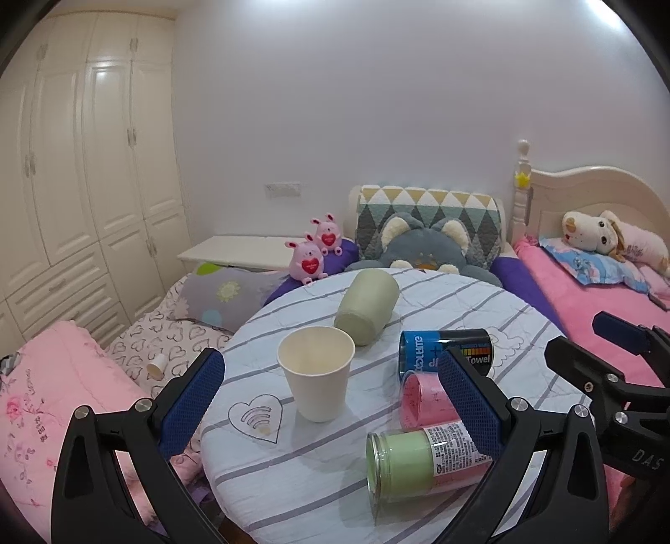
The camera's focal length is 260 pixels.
Operator: Which is closer to where the photo was taken from, the surface at (481, 362) or the surface at (380, 77)?
Robot: The surface at (481, 362).
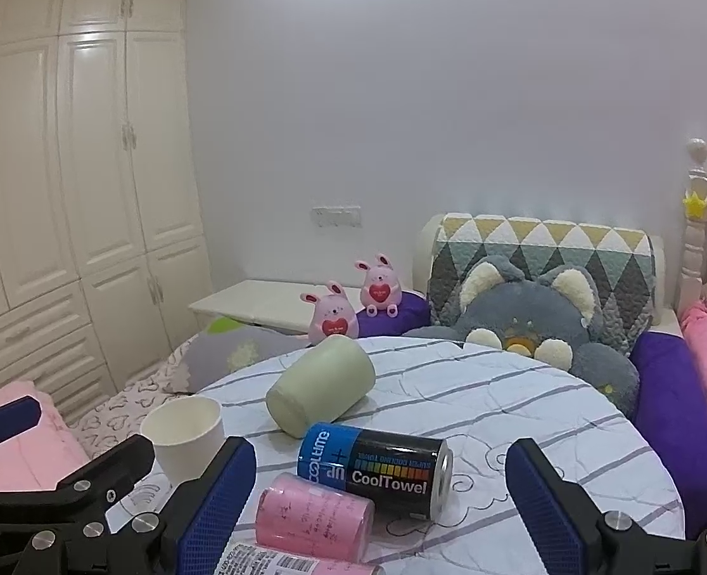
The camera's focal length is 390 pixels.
Operator: Which is closer to where the photo was taken from, the surface at (295, 106) or the surface at (178, 451)?
Robot: The surface at (178, 451).
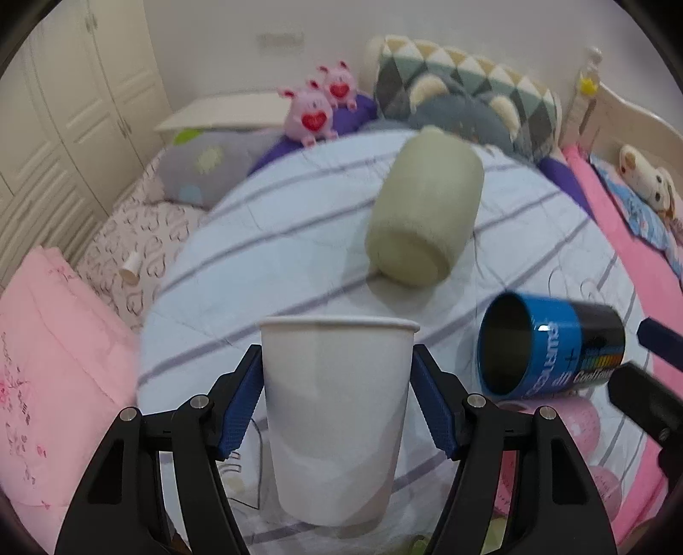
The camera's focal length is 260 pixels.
Operator: Which is closer to where the photo was taken from, the surface at (415, 489) or the surface at (348, 112)?
Robot: The surface at (415, 489).
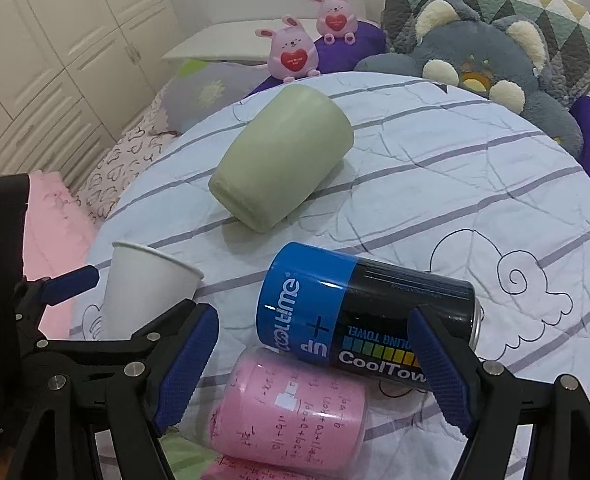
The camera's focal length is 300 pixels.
Operator: Which is closer to where the photo was taken from, the surface at (231, 127) or the surface at (399, 40)?
Robot: The surface at (231, 127).
